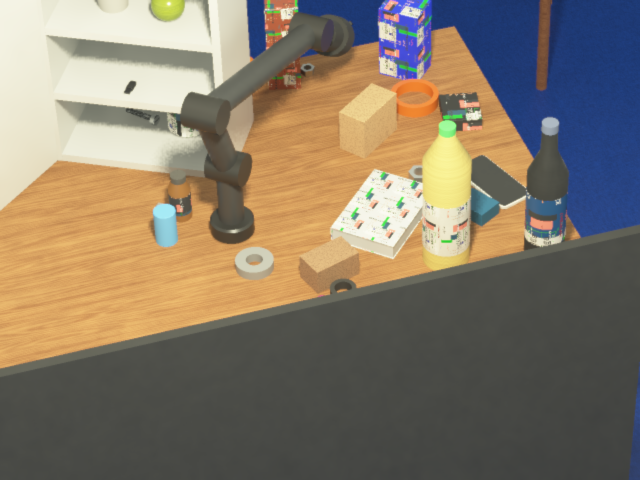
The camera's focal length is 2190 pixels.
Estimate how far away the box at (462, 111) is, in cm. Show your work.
Real size ≈ 8.0 cm
Edges: (440, 113), (480, 110)
Apparent size = √((480 - 440)² + (113 - 110)²) = 40 px
Distance = focal length × real size / apparent size = 2190 × 8.0 / 40 = 438.0 cm
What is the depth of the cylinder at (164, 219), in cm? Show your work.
Real size ≈ 8.1 cm
Edges: (163, 204), (167, 246)
Apparent size = √((167 - 163)² + (246 - 204)²) = 42 px
Distance = focal length × real size / apparent size = 2190 × 8.1 / 42 = 422.4 cm
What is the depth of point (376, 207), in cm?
415.2
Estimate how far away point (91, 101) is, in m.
4.218
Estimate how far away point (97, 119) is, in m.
4.405
